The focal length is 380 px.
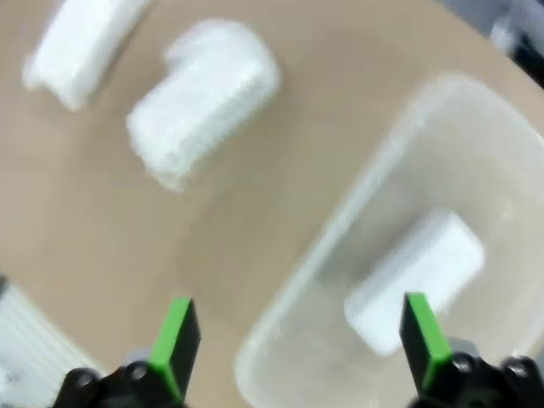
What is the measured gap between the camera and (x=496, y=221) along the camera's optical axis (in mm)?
367

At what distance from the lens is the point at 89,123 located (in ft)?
1.34

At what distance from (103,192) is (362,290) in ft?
1.00

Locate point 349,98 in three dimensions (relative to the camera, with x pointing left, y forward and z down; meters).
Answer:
(-0.078, 0.373, -0.108)

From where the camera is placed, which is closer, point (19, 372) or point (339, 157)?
point (339, 157)

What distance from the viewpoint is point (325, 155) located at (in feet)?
1.25

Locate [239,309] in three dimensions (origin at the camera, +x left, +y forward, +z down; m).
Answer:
(0.036, 0.408, 0.116)

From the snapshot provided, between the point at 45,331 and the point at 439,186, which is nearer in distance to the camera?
the point at 439,186

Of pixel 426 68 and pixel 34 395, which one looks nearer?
pixel 426 68

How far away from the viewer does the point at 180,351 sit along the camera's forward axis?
117 millimetres

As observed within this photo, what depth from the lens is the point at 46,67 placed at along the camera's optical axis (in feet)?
1.16

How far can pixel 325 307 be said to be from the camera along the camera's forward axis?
0.40m

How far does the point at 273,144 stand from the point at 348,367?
0.26 meters

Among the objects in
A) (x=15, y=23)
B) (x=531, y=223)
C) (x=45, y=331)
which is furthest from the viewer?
(x=45, y=331)

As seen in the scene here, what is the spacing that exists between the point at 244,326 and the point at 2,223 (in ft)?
1.19

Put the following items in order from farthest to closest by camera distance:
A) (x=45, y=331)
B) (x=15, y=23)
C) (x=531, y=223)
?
(x=45, y=331) > (x=15, y=23) > (x=531, y=223)

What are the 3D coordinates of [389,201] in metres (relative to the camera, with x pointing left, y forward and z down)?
(-0.120, 0.379, -0.002)

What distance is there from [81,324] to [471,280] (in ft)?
1.56

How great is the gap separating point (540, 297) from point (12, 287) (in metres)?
0.81

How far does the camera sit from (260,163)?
0.39 m

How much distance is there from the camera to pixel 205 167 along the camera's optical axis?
0.40 m

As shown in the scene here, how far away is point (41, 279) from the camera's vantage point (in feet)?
1.44

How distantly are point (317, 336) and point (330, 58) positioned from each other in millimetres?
297
